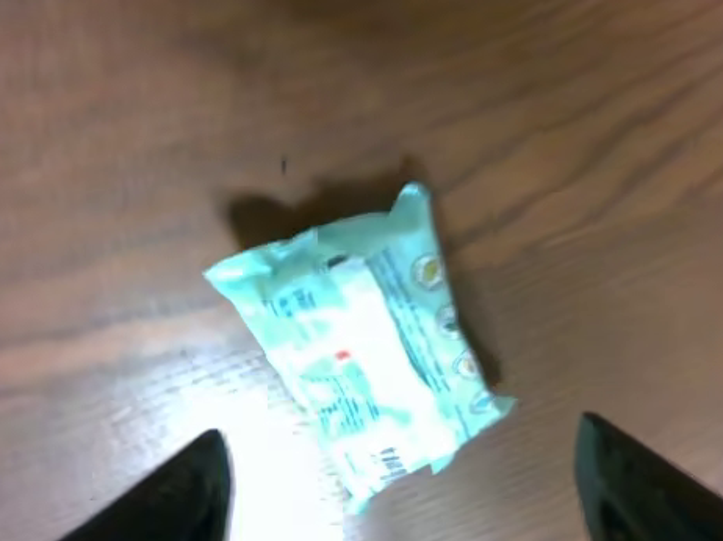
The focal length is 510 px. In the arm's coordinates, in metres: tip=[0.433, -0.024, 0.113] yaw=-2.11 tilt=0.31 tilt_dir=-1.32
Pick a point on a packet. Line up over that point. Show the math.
Packet: pixel (338, 294)
Spot straight below the gripper: (335, 327)
Error right in the image ~ 0.002 m
Error up in the image ~ 0.012 m
Image right, in the arm's axes = (cos(yaw), sin(yaw)) = (cos(-2.11), sin(-2.11)) = (-0.513, -0.858)
Image up, in the arm's axes = (-sin(yaw), cos(yaw)) = (0.858, -0.513)
Move = error right * image right + error up * image up = 0.002 * (-0.513, -0.858) + 0.012 * (0.858, -0.513) = (0.009, -0.008) m
Goal = tip + move = (0.433, -0.024) + (0.009, -0.008) = (0.442, -0.032) m
Length of the move = sqrt(0.009**2 + (-0.008)**2) = 0.012 m
Lined up before moving (within 0.02 m)? 0.012 < 0.02, so yes
